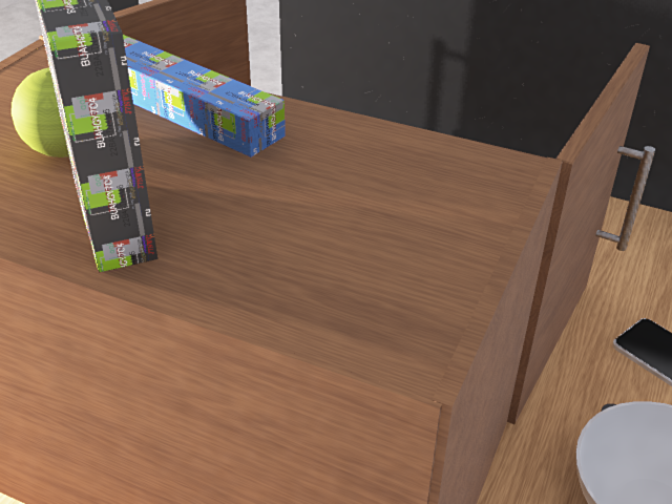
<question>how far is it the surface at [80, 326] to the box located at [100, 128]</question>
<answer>15.0 cm</answer>
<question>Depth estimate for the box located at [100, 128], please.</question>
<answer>49.1 cm</answer>
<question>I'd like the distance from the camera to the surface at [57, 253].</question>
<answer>56.8 cm</answer>
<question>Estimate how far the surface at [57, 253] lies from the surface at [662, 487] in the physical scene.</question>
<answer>59.7 cm</answer>
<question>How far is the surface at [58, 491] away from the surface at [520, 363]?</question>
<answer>44.1 cm</answer>
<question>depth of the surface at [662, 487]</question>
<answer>80.3 cm</answer>
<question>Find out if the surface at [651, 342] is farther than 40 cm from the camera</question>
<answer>Yes</answer>
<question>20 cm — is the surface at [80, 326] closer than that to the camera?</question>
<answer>No</answer>
